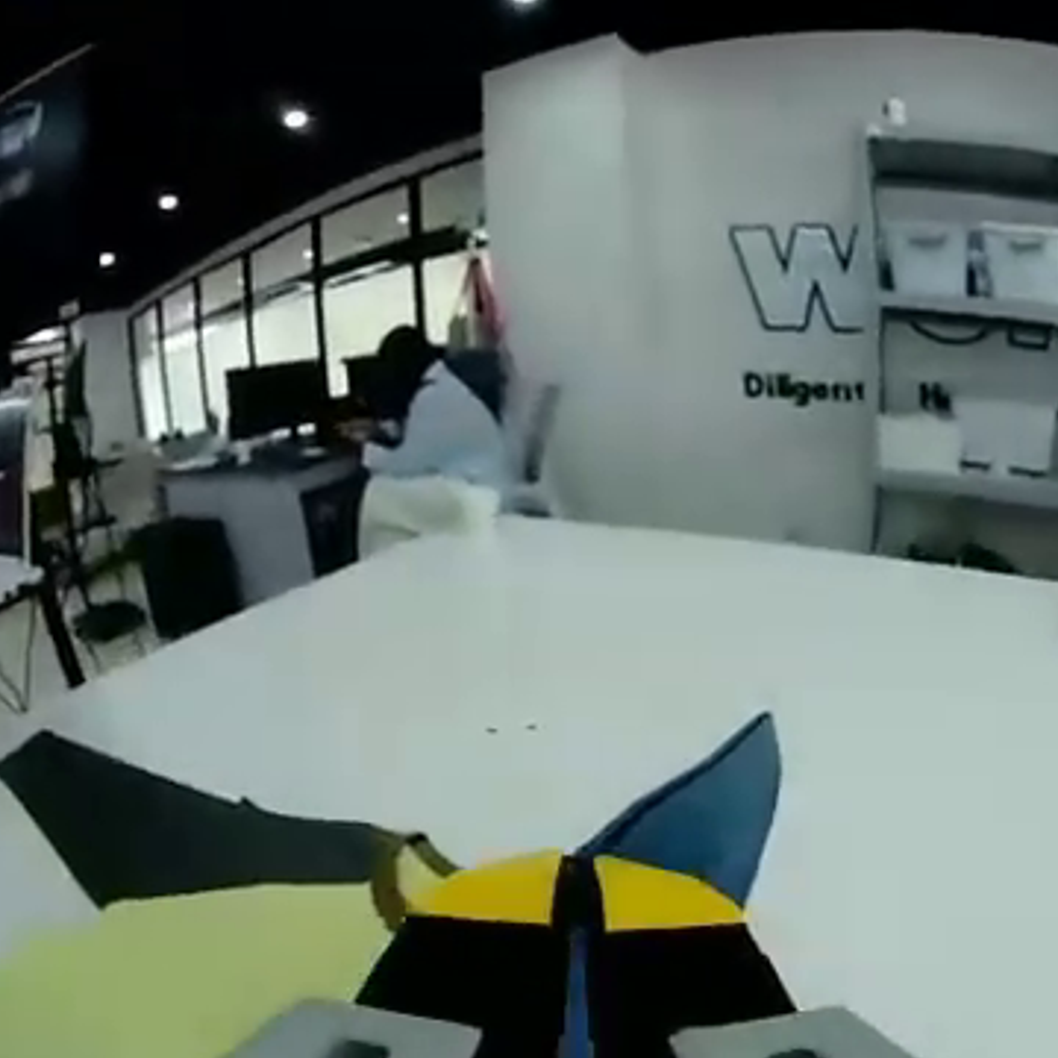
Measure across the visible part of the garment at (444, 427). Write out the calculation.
True span ≈ 37.1 cm
Edge pixels: (436, 475), (453, 374)
Apparent span = √((453 − 436)² + (475 − 374)²) = 102 px
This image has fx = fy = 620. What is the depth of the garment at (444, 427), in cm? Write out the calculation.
Depth = focal length × true span ÷ apparent span = 620 × 37.1 ÷ 102 = 225.5 cm
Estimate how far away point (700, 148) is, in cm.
214.9
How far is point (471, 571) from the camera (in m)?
0.891
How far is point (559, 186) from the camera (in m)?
2.348
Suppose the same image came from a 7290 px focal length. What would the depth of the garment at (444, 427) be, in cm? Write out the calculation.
Depth = focal length × true span ÷ apparent span = 7290 × 37.1 ÷ 102 = 2651.6 cm
